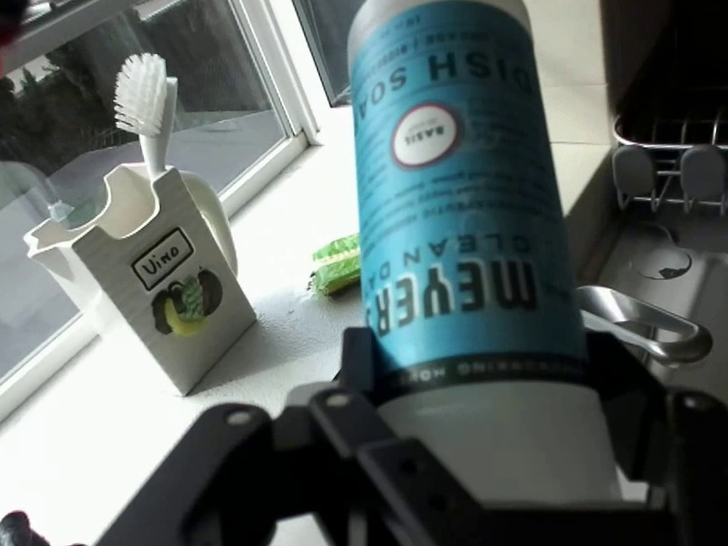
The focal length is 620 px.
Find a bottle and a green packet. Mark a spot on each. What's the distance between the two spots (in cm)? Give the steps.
Bottle: at (467, 279), depth ~ 14.1 cm
Green packet: at (335, 275), depth ~ 60.6 cm
Offset in the image plane ~ 5.2 cm
Depth offset = 60.6 - 14.1 = 46.5 cm
Distance = sqrt(offset in the image plane**2 + depth offset**2) = sqrt(5.2**2 + 46.5**2) = 46.8 cm
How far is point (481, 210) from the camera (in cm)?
14.7
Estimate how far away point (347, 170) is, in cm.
82.9
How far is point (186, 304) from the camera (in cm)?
54.7
